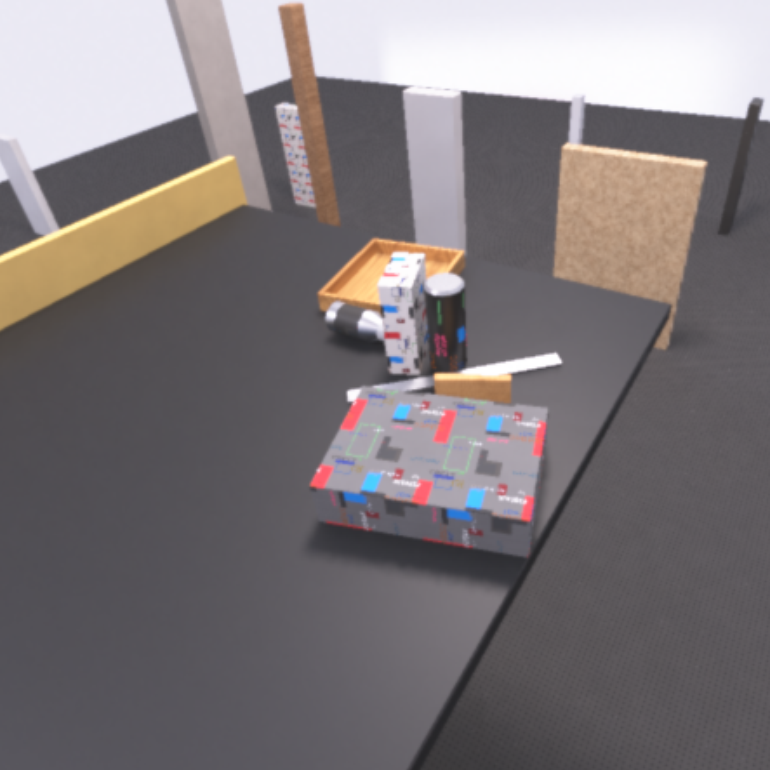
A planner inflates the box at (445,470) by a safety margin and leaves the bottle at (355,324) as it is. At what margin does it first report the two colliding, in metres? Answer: 0.15
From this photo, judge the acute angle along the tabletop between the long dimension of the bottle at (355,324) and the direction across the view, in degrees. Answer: 34
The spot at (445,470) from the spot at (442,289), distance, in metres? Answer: 0.25
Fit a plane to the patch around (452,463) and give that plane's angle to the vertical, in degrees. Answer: 90
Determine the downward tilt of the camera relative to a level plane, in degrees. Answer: 39
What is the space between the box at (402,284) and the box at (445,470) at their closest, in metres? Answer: 0.10
